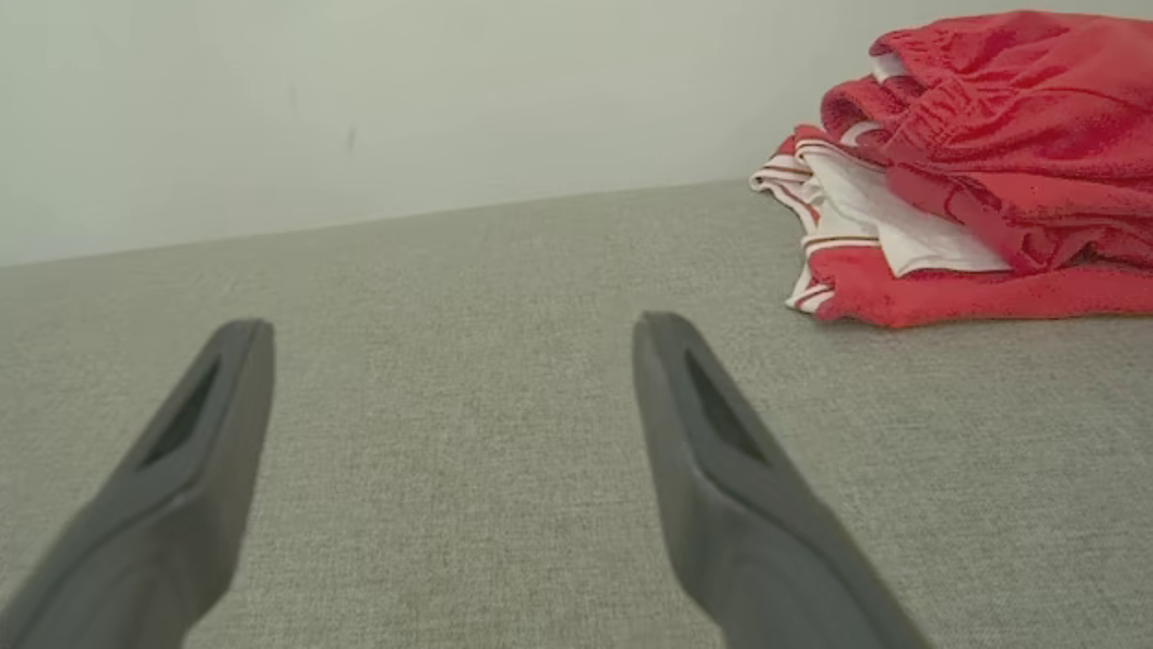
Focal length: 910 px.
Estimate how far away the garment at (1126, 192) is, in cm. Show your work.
Physical span ≈ 10.8 cm
Edges: (1125, 20), (1128, 312)
Apparent span = √((1128 - 1125)² + (312 - 20)²) = 292 px
Depth = focal length × physical span / apparent span = 910 × 10.8 / 292 = 33.7 cm
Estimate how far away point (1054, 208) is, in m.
0.305
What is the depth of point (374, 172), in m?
0.656
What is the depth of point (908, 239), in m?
0.346
